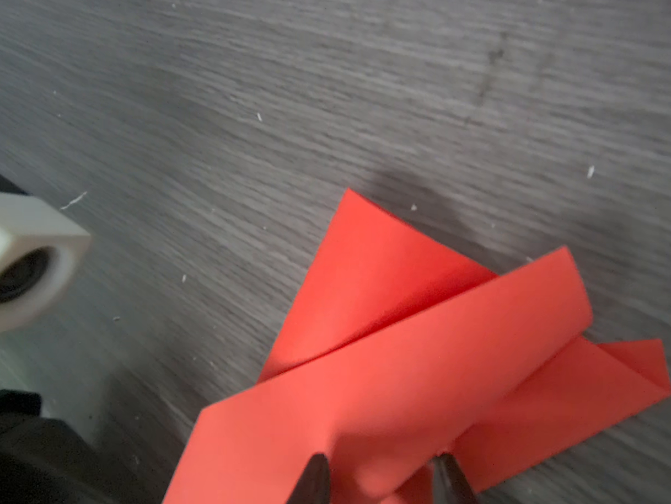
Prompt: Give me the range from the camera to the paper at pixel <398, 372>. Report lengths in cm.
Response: Approximately 8.5 cm

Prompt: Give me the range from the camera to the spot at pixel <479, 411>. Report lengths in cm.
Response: Approximately 7.8 cm

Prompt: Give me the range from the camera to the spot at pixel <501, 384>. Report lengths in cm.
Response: Approximately 7.5 cm

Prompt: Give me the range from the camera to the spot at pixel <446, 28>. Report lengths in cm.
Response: Approximately 10.0 cm

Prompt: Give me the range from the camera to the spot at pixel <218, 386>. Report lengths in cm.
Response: Approximately 13.5 cm

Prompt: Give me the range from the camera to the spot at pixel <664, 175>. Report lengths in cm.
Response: Approximately 7.1 cm

